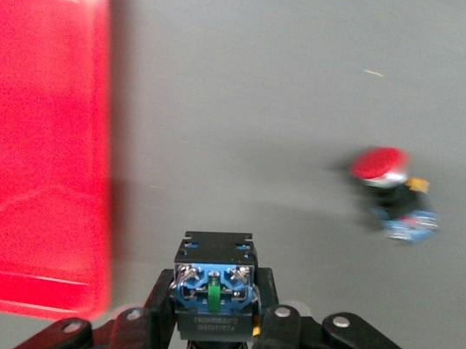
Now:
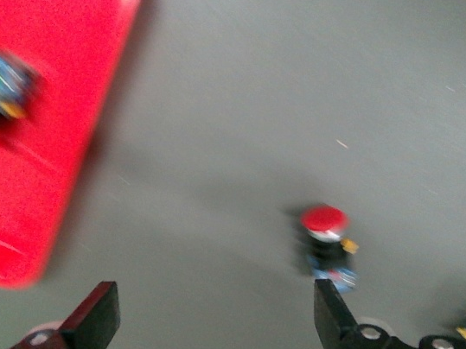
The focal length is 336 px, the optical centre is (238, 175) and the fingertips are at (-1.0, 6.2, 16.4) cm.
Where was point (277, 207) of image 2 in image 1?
[321, 166]
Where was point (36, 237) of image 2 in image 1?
[92, 266]
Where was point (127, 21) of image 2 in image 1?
[103, 21]
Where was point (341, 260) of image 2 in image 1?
[412, 203]
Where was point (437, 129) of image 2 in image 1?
out of view
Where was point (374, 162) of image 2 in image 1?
[419, 81]
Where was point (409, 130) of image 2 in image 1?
[449, 30]
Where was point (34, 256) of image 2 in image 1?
[99, 285]
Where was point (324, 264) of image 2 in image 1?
[394, 213]
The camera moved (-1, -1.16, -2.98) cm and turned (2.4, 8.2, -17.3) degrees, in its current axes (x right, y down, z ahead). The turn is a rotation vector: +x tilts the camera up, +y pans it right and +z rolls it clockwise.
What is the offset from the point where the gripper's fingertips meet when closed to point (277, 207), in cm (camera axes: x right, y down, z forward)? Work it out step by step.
Match in image 1: (321, 166)
Lens distortion: small
Without the rotation = (321, 166) rotated by (-2.4, -8.2, 17.3) degrees = (269, 197)
Disparity in y = 197 - 207 = -10 px
Pixels from centre = 197 - 175 = 22 px
Depth = (focal length · move down - pixels from centre · move ahead) / disparity = (336 · (-1.16) - 22 · (-2.98)) / (-10) = (-389.76 - (-65.56)) / (-10) = -324.2 / (-10) = 32.4 cm
Right of the camera = (x - centre x) · depth / focal length = (277 - 238) · 32.4 / 336 = 3.8 cm
Down from the camera = (y - centre y) · depth / focal length = (207 - 175) · 32.4 / 336 = 3.1 cm
Offset = (right, down, depth) - fingertips = (3.8, 3.1, 32.4) - (-1.0, 6.2, 16.4) = (4.8, -3.1, 16.0) cm
Between the fingers? no
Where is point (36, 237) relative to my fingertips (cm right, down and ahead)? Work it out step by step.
Match in image 1: (92, 266)
Lens distortion: small
Without the rotation = (92, 266) rotated by (-2.4, -8.2, 17.3) degrees = (4, 229)
Disparity in x = 4 - 36 = -32 px
Pixels from centre = 4 - 238 = -234 px
Depth = (focal length · move right - pixels from centre · move ahead) / disparity = (336 · (-1) - (-234) · (-2.98)) / (-32) = (-336 - 697.32) / (-32) = -1033.32 / (-32) = 32.3 cm
Right of the camera ≈ -19.7 cm
Down from the camera ≈ 6.0 cm
Offset = (right, down, depth) - fingertips = (-19.7, 6.0, 32.3) - (-1.0, 6.2, 16.4) = (-18.7, -0.2, 15.9) cm
Between the fingers? no
